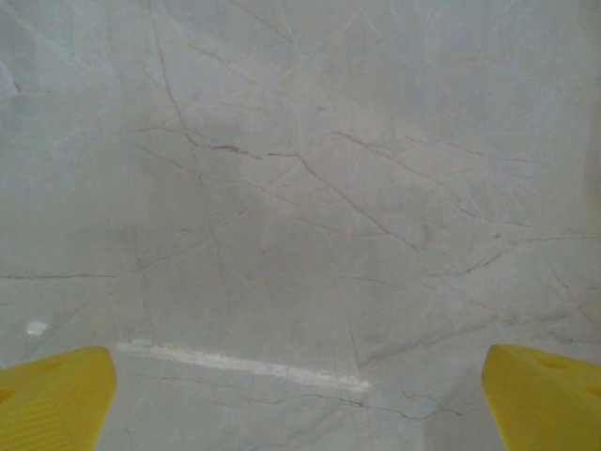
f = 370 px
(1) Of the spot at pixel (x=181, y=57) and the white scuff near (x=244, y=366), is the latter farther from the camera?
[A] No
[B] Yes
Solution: B
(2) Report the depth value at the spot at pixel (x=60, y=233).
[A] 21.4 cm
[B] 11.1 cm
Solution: B
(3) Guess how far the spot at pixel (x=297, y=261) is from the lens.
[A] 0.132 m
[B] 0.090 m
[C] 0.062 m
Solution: A
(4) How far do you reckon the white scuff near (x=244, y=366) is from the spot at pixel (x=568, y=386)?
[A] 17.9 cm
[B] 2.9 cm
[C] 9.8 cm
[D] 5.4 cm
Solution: C
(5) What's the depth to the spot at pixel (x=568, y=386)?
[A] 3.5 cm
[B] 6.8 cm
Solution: B
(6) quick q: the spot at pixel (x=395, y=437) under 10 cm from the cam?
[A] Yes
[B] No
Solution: B
